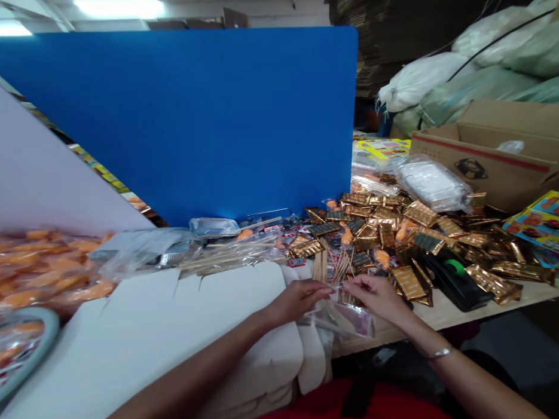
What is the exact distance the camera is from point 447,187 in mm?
464

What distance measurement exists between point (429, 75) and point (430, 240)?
3.802 ft

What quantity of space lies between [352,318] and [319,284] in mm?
146

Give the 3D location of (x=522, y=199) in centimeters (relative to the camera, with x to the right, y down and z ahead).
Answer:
(71.3, -3.8, 40.9)

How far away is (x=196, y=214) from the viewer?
0.66m

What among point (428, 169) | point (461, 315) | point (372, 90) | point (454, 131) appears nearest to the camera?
point (461, 315)

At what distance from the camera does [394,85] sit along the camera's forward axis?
38.34 inches

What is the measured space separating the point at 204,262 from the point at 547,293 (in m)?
0.83

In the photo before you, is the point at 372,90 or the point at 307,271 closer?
the point at 307,271

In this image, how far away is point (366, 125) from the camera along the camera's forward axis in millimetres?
1643

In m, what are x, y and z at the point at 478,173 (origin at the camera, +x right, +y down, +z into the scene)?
(0.651, -0.159, 0.489)

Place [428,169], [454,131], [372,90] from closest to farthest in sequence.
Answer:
[428,169]
[454,131]
[372,90]

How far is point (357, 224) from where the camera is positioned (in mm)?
543

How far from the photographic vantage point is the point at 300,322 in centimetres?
35.3

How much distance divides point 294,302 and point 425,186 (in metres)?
0.57

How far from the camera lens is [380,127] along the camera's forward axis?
4.777 feet

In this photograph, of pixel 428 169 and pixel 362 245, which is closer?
pixel 362 245

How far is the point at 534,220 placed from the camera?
297 millimetres

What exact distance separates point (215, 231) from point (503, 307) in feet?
2.63

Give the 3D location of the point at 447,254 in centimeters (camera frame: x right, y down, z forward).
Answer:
(40.6, 14.8, 37.7)

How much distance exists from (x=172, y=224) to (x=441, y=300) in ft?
2.55

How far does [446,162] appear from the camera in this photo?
23.22 inches

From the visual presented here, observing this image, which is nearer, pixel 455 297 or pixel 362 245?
pixel 455 297
